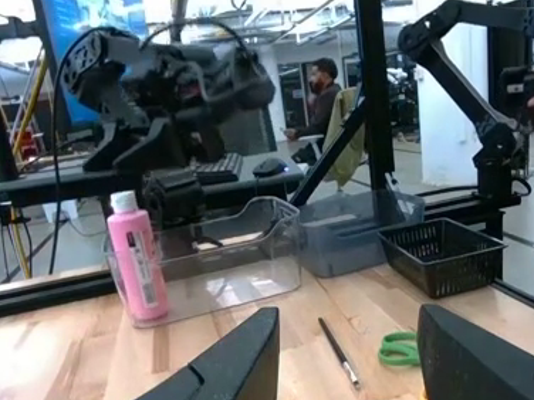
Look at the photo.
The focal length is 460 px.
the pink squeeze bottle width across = 1.8 in.
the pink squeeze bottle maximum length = 6.5 in.
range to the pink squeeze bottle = 21.7 in.
